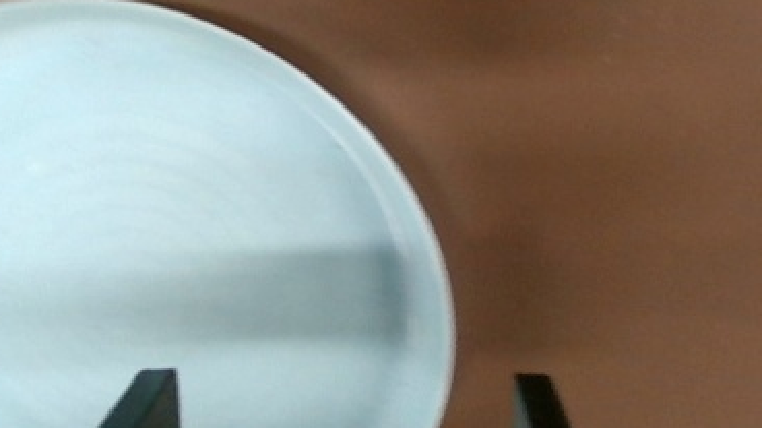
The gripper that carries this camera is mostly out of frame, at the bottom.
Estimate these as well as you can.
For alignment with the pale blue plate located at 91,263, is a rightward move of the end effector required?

No

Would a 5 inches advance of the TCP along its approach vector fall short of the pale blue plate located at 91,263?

No

